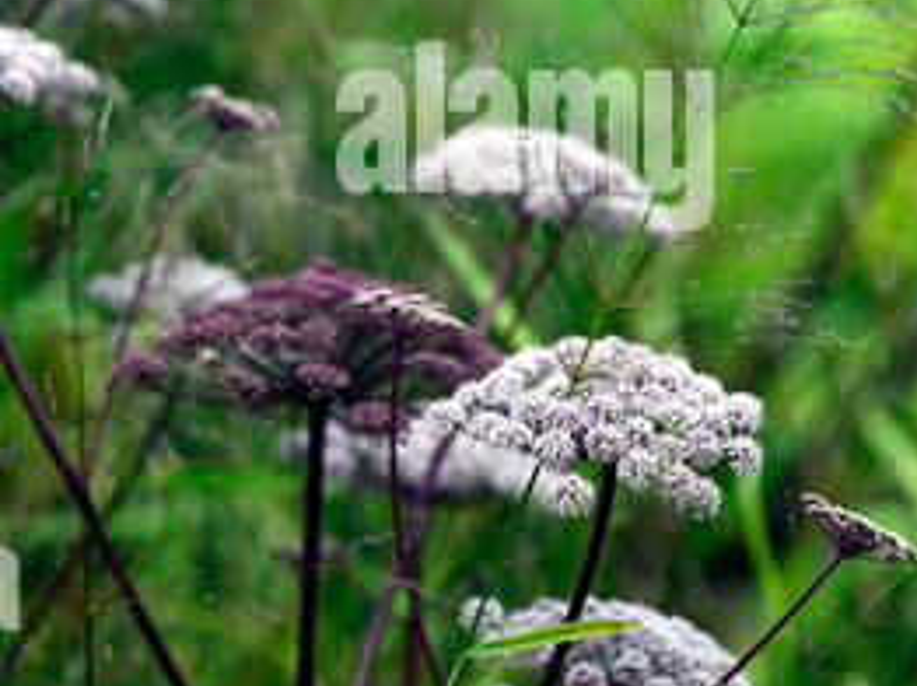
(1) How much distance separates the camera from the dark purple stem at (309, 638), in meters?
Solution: Approximately 0.914 meters.
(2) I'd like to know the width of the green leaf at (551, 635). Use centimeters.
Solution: I'd estimate 0.7 centimeters.
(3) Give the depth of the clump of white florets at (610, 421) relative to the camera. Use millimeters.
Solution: Depth: 790 millimeters.
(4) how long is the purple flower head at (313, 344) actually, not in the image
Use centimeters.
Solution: I'd guess 14.4 centimeters.
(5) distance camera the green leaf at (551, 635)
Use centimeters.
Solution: 78.0 centimeters or so.
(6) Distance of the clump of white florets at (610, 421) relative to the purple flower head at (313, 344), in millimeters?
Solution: Approximately 153 millimeters.
